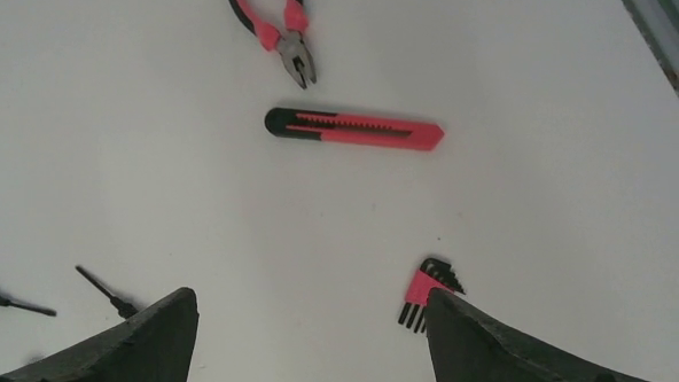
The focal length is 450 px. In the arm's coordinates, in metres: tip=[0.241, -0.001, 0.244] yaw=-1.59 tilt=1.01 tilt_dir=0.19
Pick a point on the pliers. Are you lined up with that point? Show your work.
Pliers: pixel (297, 61)
Where the gripper would land if lowered straight down: (399, 285)
Error right in the image ≈ -0.091 m
Error up in the image ≈ 0.206 m
Image right, in the arm's axes = (cos(yaw), sin(yaw)) = (cos(-1.59), sin(-1.59)) = (-0.019, -1.000)
Image up, in the arm's axes = (-sin(yaw), cos(yaw)) = (1.000, -0.019)
Move = error right × image right + error up × image up = -0.091 × (-0.019, -1.000) + 0.206 × (1.000, -0.019) = (0.208, 0.087) m
Goal = tip + move = (0.241, -0.001) + (0.208, 0.087) = (0.449, 0.086) m
Distance to move = √(0.208² + 0.087²) = 0.225 m
Lined up (within 0.02 m)? 0.225 ≥ 0.02, so no
